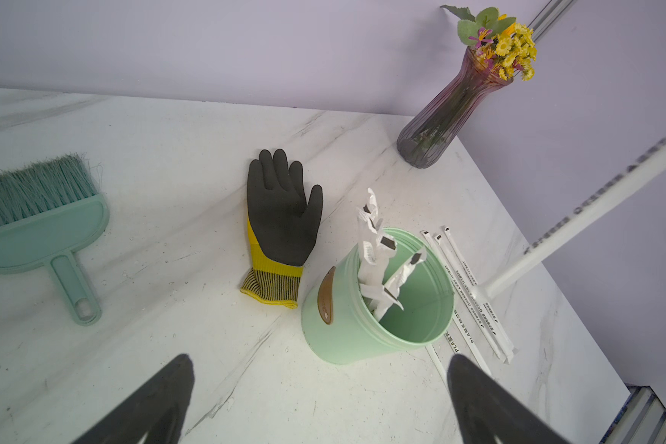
<question>How far forward until the jaws are level with the green brush at column 33, row 220?</question>
<answer>184 mm</answer>
<question>Should the end effector go left or right so it's aligned with the green brush at column 33, row 220?</question>
<answer>Left</answer>
